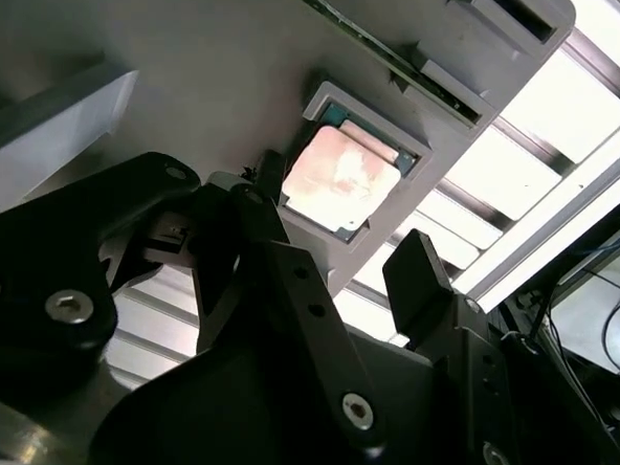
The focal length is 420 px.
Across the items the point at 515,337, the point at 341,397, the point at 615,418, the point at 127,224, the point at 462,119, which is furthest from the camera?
the point at 615,418

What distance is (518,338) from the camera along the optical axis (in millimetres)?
108

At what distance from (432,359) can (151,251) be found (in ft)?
0.24

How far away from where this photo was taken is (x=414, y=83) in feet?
0.48

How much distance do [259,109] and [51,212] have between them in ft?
0.39

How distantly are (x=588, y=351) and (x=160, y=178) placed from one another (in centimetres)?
155.6

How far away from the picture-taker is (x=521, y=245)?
0.23 metres

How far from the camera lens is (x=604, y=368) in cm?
134.6

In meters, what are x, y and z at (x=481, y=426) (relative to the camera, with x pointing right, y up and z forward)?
(0.030, -0.034, 0.071)

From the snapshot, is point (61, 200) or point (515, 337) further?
point (515, 337)

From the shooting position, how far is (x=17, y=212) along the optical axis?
75 mm

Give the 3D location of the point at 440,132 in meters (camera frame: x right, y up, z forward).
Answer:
(0.058, 0.045, 0.186)

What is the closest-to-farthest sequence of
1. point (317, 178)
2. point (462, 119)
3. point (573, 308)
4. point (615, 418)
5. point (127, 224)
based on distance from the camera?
point (127, 224), point (462, 119), point (317, 178), point (573, 308), point (615, 418)

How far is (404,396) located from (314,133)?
12.3cm

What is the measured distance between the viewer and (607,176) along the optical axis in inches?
8.05

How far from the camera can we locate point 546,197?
21.2 centimetres

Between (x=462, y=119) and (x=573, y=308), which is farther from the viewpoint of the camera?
(x=573, y=308)

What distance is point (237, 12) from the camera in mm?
162

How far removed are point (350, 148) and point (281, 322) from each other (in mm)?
114

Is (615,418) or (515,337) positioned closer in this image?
(515,337)

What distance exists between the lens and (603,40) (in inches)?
6.70

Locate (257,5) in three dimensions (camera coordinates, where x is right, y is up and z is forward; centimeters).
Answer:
(-2.0, 8.8, 16.1)
